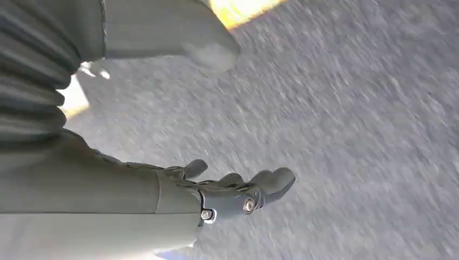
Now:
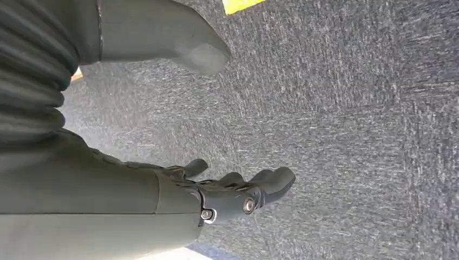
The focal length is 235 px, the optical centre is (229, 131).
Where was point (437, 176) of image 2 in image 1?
[453, 169]
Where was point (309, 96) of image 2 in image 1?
[310, 101]
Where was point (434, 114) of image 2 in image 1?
[441, 104]
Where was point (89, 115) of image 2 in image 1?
[95, 143]
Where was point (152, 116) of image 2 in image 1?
[157, 137]
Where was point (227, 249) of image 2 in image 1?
out of view
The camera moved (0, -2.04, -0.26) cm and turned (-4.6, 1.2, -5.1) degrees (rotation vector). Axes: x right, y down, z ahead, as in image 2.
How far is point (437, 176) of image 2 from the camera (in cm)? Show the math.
Match in image 1: (453, 169)
Lens distortion: small
Corrected for the turn = (453, 169) rotated by (4.6, -1.2, 5.1) degrees = (438, 168)
Shift in y = 168 - 176 = -8 px, too small to triangulate
Estimated depth ≈ 56.5 cm
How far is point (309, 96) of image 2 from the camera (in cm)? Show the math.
Match in image 1: (310, 101)
Lens distortion: small
Corrected for the turn = (310, 101) rotated by (4.6, -1.2, 5.1) degrees = (309, 89)
Shift in y = 89 - 96 = -7 px, too small to triangulate
Estimated depth ≈ 67.1 cm
